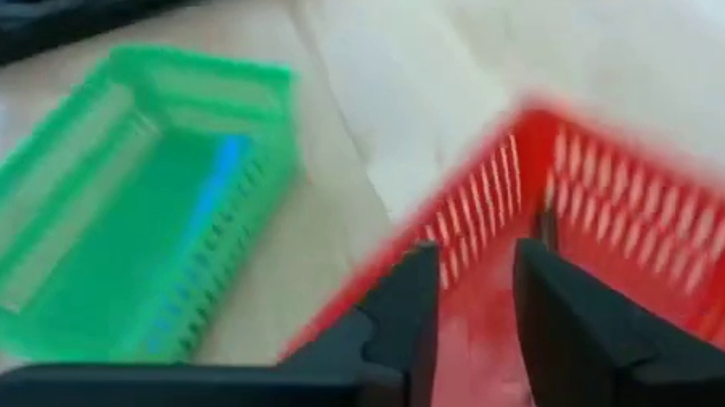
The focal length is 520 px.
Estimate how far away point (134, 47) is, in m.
0.265
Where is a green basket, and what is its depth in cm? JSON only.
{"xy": [81, 184], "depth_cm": 25.4}
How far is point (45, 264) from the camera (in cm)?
24.1
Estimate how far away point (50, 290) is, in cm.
24.1
